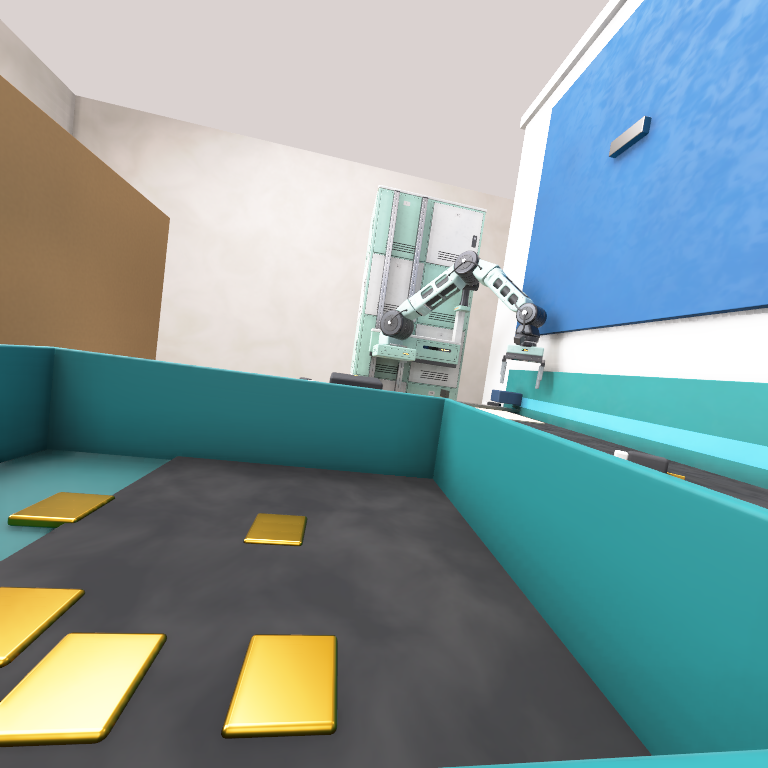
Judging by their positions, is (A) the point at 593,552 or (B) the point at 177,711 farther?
(A) the point at 593,552

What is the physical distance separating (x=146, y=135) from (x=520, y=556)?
3.707 metres

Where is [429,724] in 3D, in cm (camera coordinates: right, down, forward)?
(1.4, 10.4, 9.6)

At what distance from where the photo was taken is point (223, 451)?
28.8 centimetres

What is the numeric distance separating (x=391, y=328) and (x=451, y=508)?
115.9cm

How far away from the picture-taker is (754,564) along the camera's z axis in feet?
0.260

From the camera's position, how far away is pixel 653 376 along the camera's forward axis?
71.5cm

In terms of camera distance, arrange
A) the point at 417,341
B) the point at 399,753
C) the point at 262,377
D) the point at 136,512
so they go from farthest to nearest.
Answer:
the point at 417,341 > the point at 262,377 > the point at 136,512 > the point at 399,753

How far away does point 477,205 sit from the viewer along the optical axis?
2.938 meters

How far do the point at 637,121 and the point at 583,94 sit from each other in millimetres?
393

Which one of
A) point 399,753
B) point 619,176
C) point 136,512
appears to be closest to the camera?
point 399,753

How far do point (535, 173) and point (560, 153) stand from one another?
0.192 metres

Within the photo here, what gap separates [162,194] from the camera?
8.400ft

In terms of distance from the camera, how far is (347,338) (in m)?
2.858

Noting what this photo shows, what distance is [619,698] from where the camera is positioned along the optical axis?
0.108m

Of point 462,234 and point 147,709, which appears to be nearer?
point 147,709

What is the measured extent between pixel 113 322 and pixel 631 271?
1172mm

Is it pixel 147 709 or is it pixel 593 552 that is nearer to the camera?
pixel 147 709

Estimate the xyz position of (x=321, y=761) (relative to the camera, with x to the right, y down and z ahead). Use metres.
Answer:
(-0.017, 0.100, 0.083)

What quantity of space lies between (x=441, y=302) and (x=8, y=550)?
1324 millimetres

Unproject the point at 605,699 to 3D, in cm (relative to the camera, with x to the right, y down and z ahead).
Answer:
(7.9, 11.2, 11.1)

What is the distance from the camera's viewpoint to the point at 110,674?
3.74 inches

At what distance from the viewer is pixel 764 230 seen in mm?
539
